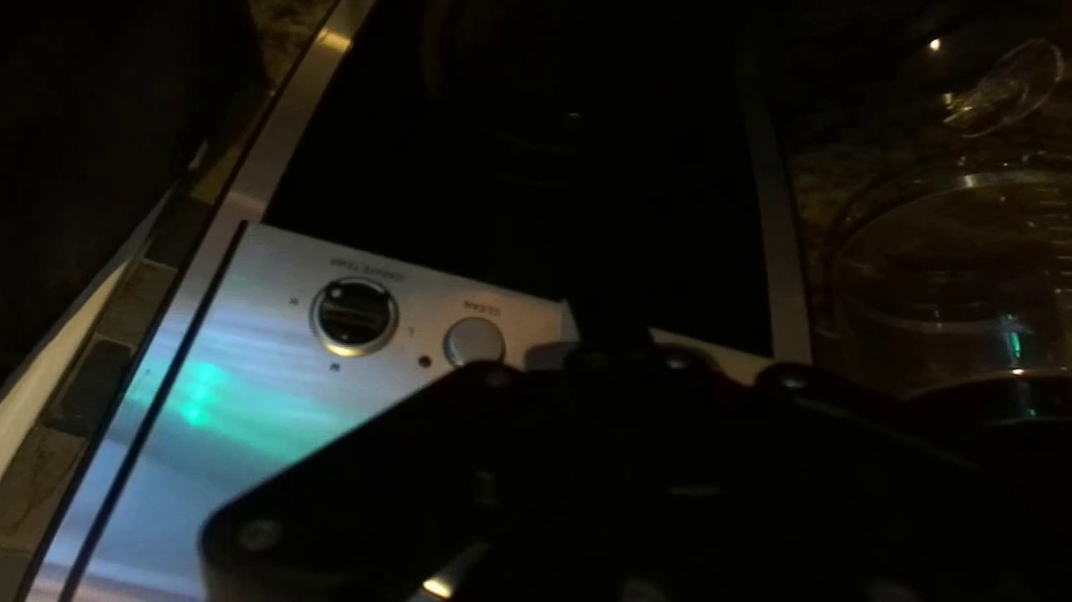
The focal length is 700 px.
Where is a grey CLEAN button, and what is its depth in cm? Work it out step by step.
Position in the image: (474, 342)
Edge pixels: (442, 344), (503, 336)
Size in the image = sqrt((503 - 442)^2 + (344 - 336)^2) = 62 px
Actual size: about 1.5 cm
Depth = focal length * actual size / size in the image = 700 * 1.5 / 62 = 16.9 cm
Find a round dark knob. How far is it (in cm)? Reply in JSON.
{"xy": [355, 317], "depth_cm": 16.2}
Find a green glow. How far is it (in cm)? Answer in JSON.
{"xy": [200, 397], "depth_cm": 15.4}
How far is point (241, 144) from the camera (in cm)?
44.1
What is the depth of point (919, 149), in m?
0.403
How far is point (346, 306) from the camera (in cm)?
16.3
